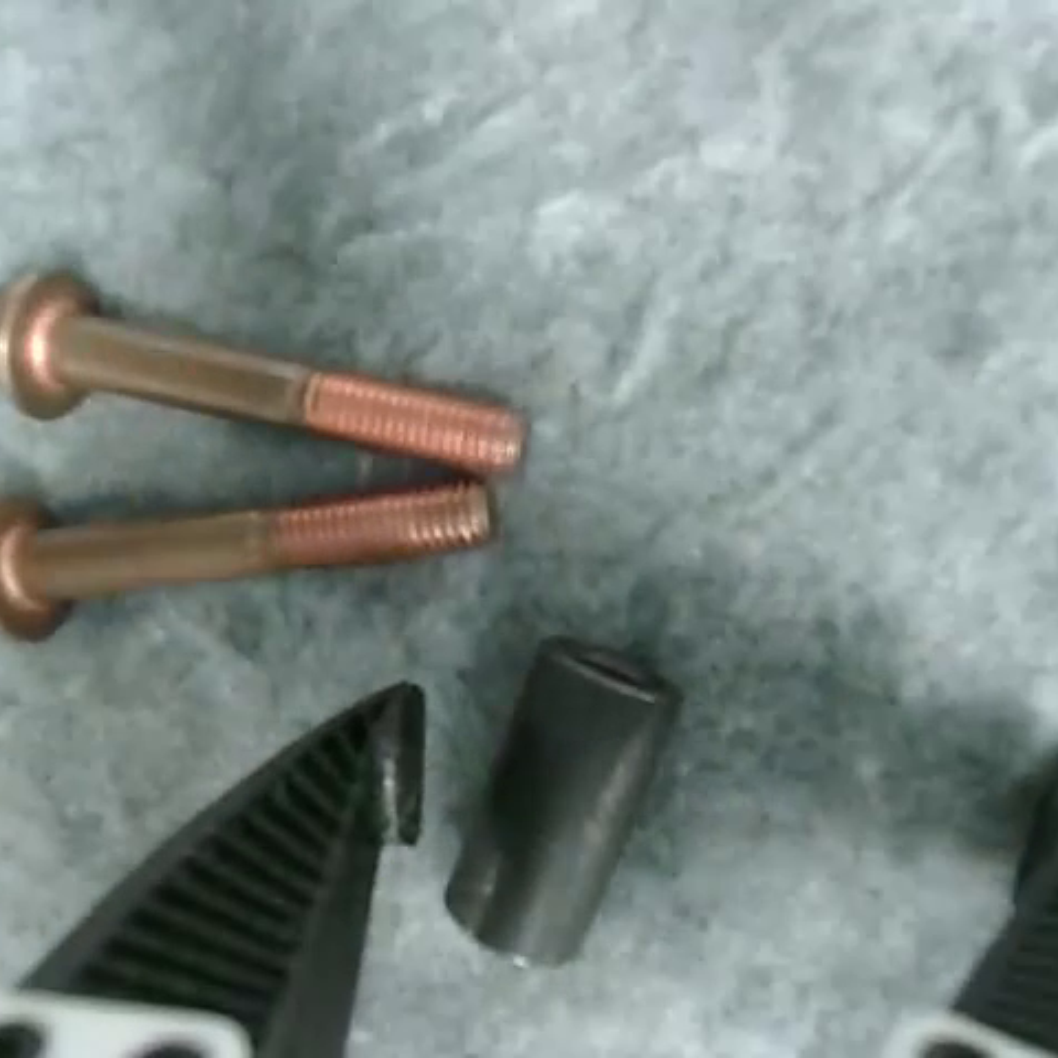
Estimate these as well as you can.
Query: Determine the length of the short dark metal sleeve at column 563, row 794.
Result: It comes to about 0.039 m.
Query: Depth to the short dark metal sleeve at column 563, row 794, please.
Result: It's roughly 0.119 m from the lens.
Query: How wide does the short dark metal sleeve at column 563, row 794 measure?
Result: Just about 0.018 m.
